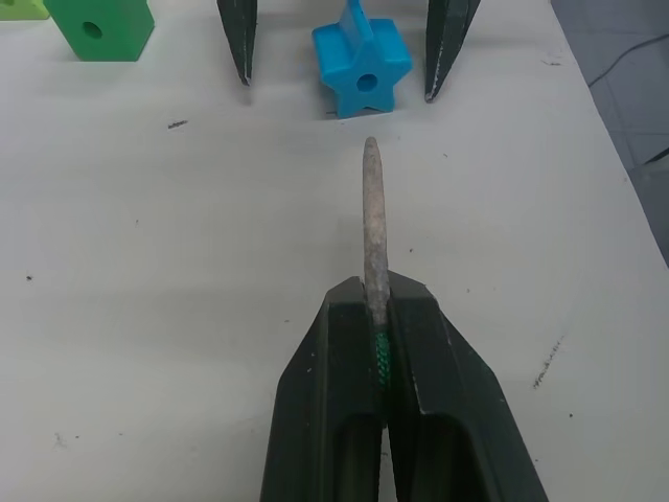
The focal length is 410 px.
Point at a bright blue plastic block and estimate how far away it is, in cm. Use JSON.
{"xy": [363, 52], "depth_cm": 14.0}
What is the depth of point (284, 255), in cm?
12.9
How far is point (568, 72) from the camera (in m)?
0.172
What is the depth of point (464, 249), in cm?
12.8
